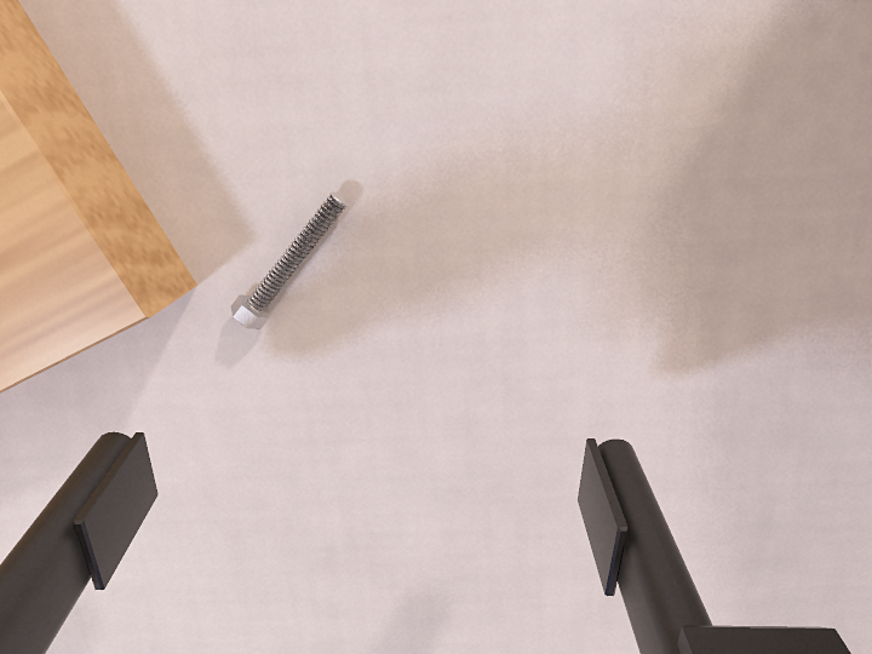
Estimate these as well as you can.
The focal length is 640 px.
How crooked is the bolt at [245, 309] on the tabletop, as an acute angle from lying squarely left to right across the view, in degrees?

50

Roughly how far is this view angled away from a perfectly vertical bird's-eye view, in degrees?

19

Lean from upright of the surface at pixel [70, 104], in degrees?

0

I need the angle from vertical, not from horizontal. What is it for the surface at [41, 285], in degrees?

90

